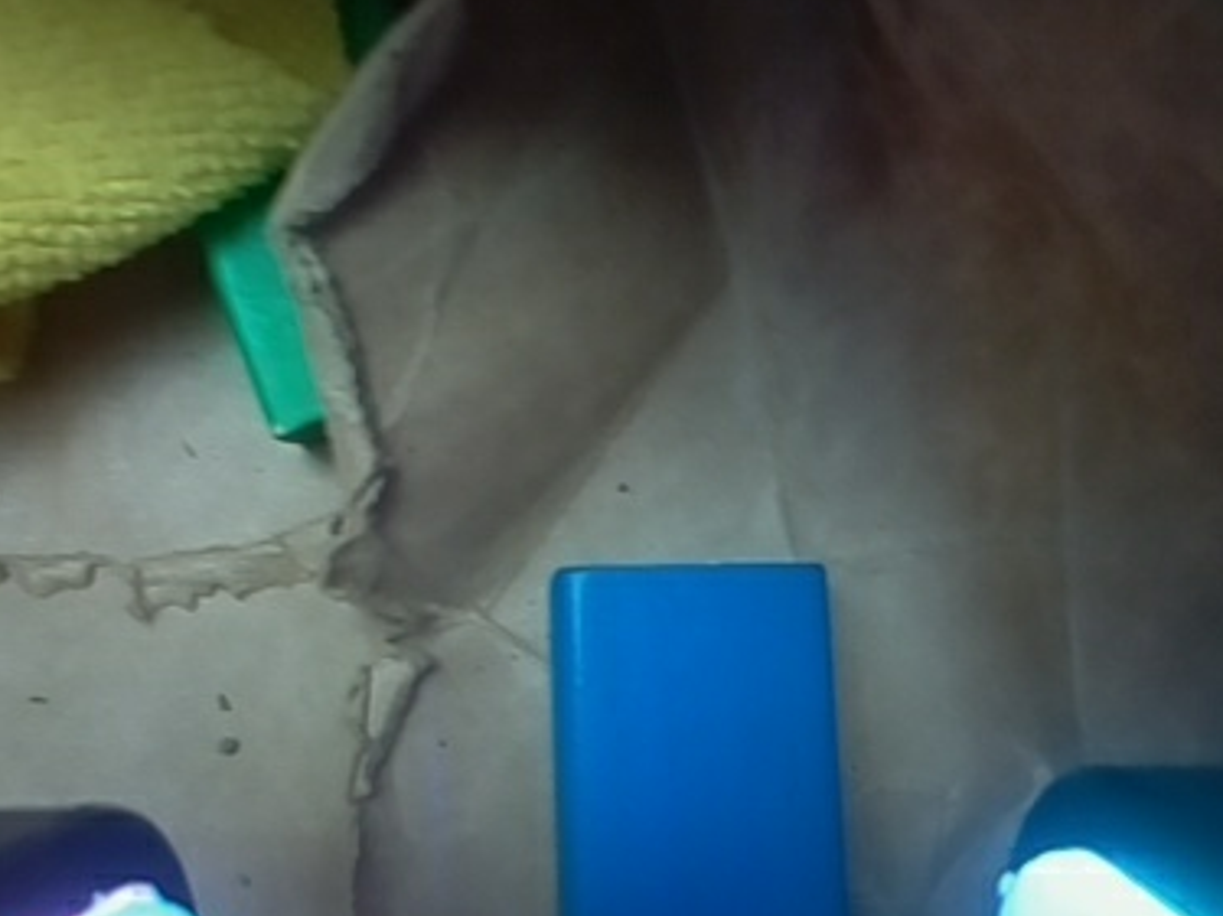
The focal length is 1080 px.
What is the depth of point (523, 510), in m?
0.129
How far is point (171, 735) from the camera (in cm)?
12.8
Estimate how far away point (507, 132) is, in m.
0.120
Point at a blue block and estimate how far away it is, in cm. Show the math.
Position in the image: (693, 676)
Endpoints: (561, 873), (842, 861)
Apparent span = √((842 - 561)² + (873 - 861)²) = 281 px
True span ≈ 3.0 cm
Distance from the camera = focal length × true span / apparent span = 1080 × 3.0 / 281 = 11.5 cm
